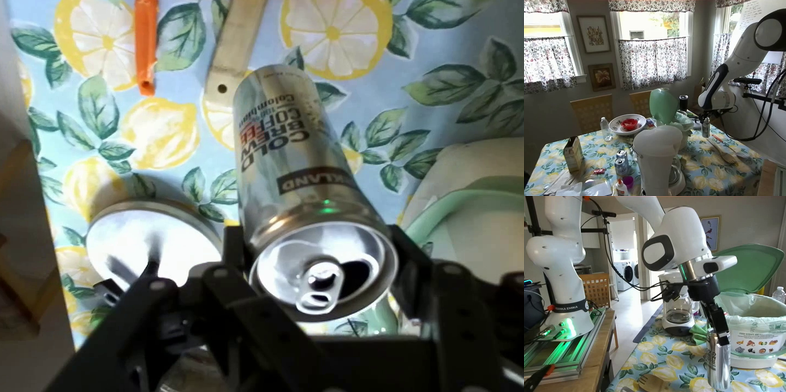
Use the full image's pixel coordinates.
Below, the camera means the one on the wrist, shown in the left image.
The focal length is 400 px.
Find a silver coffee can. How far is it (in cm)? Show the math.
Location: (298, 158)
Endpoints: (241, 225), (350, 170)
Span in the image = sqrt((350 - 241)^2 + (225 - 170)^2) = 122 px
Real span ≈ 4.6 cm
Depth = focal length * real span / span in the image = 400 * 4.6 / 122 = 15.1 cm
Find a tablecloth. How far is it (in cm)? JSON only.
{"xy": [161, 132], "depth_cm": 35.8}
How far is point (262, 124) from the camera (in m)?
0.180
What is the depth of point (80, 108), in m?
0.353
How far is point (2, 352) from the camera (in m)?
1.437
